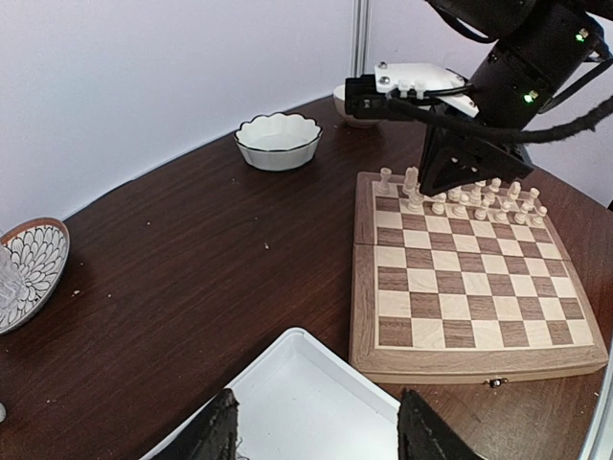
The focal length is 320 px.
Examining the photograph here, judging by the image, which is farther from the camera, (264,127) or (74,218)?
(264,127)

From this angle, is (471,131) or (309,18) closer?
(471,131)

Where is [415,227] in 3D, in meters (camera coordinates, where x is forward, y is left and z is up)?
(0.365, -0.117, 0.014)

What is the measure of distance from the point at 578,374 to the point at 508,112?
0.28m

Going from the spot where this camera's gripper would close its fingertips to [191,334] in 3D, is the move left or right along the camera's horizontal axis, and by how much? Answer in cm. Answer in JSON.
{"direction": "left", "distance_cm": 12.4}

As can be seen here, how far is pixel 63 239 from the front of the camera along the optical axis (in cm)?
34.4

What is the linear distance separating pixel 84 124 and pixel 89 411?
1.349 ft

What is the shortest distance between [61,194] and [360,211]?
1.551ft

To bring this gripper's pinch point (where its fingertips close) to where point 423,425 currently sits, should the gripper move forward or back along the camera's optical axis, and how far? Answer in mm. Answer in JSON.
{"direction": "back", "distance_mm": 24}

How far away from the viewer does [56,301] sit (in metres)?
0.31

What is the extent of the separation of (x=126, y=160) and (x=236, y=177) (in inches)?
8.19

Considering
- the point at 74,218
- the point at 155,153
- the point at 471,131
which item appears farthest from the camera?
the point at 155,153

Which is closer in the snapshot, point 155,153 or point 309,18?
point 155,153

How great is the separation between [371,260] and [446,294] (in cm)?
8.6

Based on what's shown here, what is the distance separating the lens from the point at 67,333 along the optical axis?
280 mm

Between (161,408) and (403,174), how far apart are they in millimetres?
450

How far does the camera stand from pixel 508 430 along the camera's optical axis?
219 mm

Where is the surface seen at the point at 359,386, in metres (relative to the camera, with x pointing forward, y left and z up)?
(0.229, -0.034, -0.113)

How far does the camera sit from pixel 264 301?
324mm

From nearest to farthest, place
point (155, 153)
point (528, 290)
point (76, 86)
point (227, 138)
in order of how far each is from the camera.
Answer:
point (528, 290)
point (76, 86)
point (155, 153)
point (227, 138)

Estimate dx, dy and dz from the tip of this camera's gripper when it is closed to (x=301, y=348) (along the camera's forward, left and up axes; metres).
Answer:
(0.170, 0.013, -0.039)

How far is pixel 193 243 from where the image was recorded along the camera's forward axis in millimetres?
380

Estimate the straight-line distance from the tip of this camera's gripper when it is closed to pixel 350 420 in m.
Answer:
0.17

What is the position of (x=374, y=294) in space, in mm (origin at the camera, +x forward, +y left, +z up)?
(300, -56, -52)

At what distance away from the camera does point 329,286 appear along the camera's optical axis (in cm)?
33.9

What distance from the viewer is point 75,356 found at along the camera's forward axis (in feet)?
0.86

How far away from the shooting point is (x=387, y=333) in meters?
0.27
